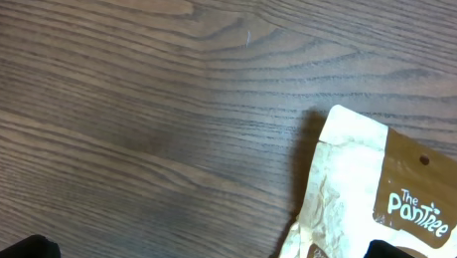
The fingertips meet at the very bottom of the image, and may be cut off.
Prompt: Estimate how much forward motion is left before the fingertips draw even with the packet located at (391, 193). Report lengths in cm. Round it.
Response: 10cm.

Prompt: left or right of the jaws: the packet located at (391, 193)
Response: Right.

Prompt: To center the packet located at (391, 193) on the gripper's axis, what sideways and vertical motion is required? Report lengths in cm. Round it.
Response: Right: 12cm and down: 5cm.

